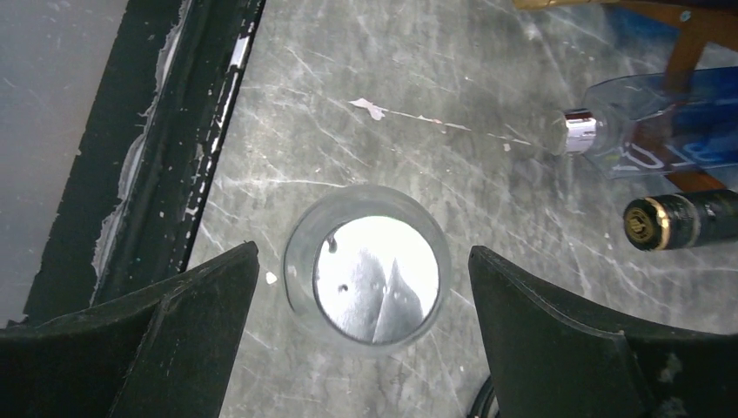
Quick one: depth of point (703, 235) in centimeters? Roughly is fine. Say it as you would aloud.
Nineteen centimetres
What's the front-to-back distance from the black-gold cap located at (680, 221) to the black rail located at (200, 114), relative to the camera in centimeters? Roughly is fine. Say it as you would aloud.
Sixteen centimetres
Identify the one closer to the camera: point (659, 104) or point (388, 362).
Point (659, 104)
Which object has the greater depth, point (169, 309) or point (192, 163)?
Point (192, 163)
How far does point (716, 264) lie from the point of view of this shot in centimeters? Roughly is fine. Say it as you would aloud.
Thirty-five centimetres
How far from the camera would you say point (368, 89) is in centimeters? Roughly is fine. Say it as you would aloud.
Thirty-five centimetres
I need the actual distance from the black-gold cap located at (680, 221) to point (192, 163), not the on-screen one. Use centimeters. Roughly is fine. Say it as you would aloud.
Thirty-five centimetres
